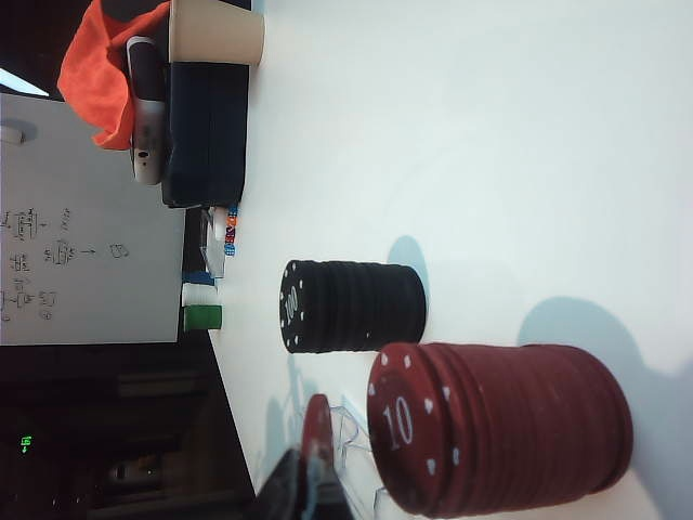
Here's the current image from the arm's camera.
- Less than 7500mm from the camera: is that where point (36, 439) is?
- Yes.
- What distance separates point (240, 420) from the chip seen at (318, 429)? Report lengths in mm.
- 525mm.
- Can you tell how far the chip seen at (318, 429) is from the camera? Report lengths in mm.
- 102mm.
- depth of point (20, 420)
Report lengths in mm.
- 3149mm.
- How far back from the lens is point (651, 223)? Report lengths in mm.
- 115mm.
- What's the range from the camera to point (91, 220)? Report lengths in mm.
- 2251mm.
